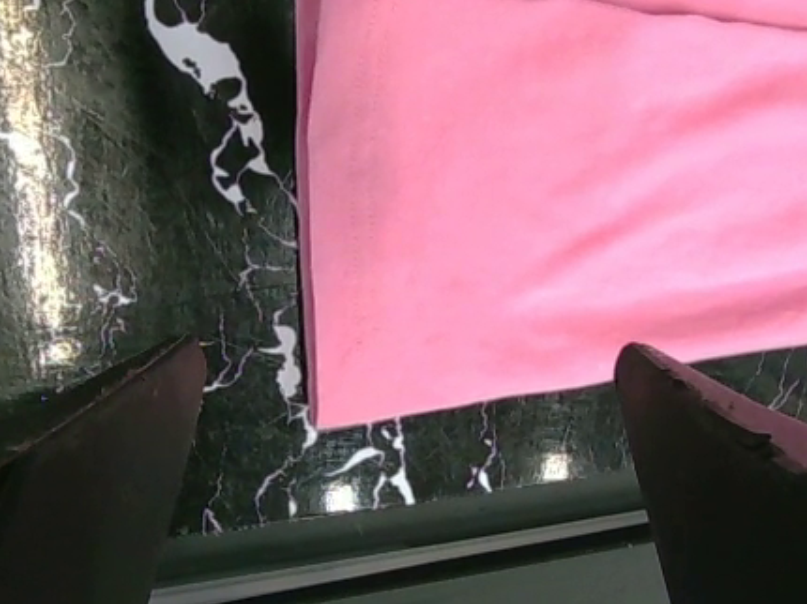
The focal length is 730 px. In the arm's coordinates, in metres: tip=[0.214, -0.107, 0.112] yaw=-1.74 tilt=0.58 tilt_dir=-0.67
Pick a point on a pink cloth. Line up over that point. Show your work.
Pink cloth: pixel (548, 182)
Going straight down, the gripper lands at: (321, 221)
Gap right in the picture: about 0.083 m
Gap up in the picture: about 0.007 m
Picture right, in the arm's axes = (cos(yaw), sin(yaw)) = (cos(-1.74), sin(-1.74)) = (-0.168, -0.986)
Picture up, in the arm's axes = (-sin(yaw), cos(yaw)) = (0.986, -0.168)
Move = gap right * picture right + gap up * picture up = 0.083 * (-0.168, -0.986) + 0.007 * (0.986, -0.168) = (-0.007, -0.083) m
Target = tip + move = (0.214, -0.107) + (-0.007, -0.083) = (0.207, -0.190) m
Distance to move = sqrt((-0.007)^2 + (-0.083)^2) = 0.083 m
Lined up before moving (within 0.02 m)? 0.083 >= 0.02, so no
